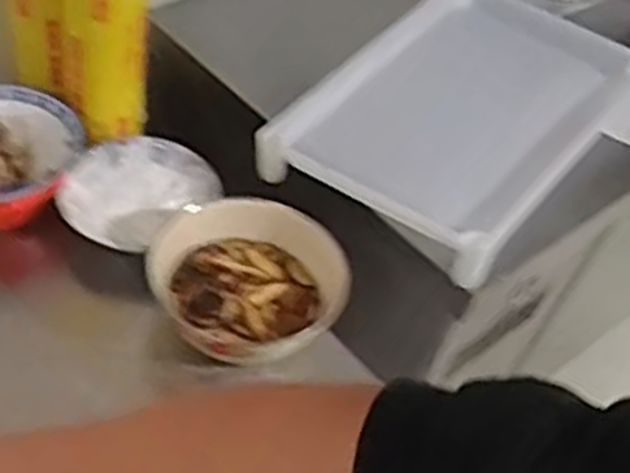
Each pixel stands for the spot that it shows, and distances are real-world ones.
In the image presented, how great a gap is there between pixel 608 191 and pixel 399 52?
357mm

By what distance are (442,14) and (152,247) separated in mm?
558

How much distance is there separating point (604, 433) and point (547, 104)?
99.6 cm

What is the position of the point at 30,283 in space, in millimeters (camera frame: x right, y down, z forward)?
(-343, 57, 1010)

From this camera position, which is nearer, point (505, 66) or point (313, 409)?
point (313, 409)

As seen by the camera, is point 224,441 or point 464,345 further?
point 464,345

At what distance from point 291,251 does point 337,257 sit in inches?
2.10

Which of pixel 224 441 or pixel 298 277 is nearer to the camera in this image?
pixel 224 441

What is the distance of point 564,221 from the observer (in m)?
1.388

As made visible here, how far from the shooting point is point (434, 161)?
1.414 meters

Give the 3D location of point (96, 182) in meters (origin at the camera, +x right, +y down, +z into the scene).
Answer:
(-0.259, -0.062, 1.011)

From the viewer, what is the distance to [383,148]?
1437mm

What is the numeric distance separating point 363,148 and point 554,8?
1.202 feet

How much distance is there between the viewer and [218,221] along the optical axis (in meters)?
0.926

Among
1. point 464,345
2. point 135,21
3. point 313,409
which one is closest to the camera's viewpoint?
point 313,409

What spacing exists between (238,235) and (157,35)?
14.15 inches

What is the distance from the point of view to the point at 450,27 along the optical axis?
1.233m

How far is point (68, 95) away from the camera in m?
1.019

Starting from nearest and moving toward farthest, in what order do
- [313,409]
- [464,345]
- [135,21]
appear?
1. [313,409]
2. [135,21]
3. [464,345]

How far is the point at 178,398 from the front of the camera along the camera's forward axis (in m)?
0.377

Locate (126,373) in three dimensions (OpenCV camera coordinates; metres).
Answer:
(-0.202, 0.146, 0.897)

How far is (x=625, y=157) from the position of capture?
46.97 inches

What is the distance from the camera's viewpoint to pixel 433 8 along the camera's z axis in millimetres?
1230
